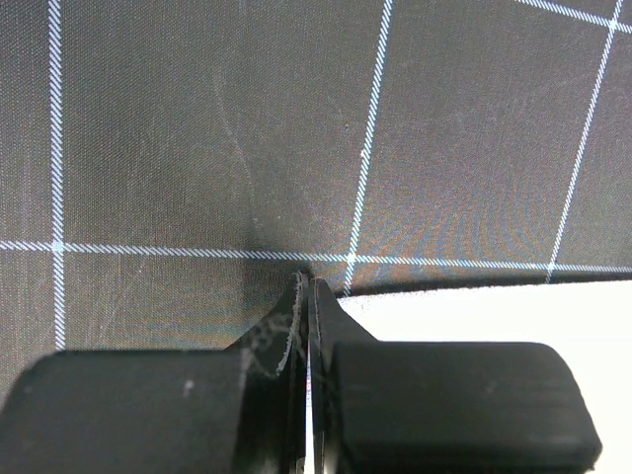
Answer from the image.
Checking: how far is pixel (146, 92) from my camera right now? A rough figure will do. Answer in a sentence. Pixel (146, 92) has a depth from the camera of 12 centimeters.
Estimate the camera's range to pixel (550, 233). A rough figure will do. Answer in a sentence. The camera depth at pixel (550, 233) is 18 centimeters.
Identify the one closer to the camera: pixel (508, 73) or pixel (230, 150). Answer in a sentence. When pixel (508, 73) and pixel (230, 150) are compared by distance to the camera, the closer is pixel (230, 150).
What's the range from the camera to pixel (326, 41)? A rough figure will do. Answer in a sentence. Pixel (326, 41) sits 14 centimeters from the camera.
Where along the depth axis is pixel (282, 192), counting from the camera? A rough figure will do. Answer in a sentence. Pixel (282, 192) sits 14 centimeters from the camera.
